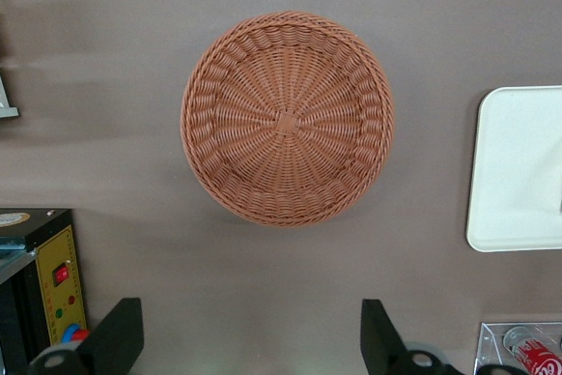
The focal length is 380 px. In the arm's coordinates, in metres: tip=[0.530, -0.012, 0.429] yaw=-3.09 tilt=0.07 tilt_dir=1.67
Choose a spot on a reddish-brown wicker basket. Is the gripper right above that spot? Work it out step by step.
Reddish-brown wicker basket: pixel (287, 109)
Going straight down, the gripper lands at: (271, 155)
Offset right in the image: about 0.024 m
Offset up in the image: about 0.068 m
Image right, in the arm's axes = (cos(yaw), sin(yaw)) = (cos(-3.09), sin(-3.09)) = (-0.999, -0.052)
Image up, in the arm's axes = (-sin(yaw), cos(yaw)) = (0.052, -0.999)
Move = offset right * image right + offset up * image up = 0.024 * (-0.999, -0.052) + 0.068 * (0.052, -0.999) = (-0.020, -0.069) m
Goal = tip + move = (0.530, -0.012) + (-0.020, -0.069) = (0.510, -0.081) m
Distance to move = sqrt((-0.020)^2 + (-0.069)^2) = 0.072 m
Lined up (within 0.02 m)? 0.072 >= 0.02, so no
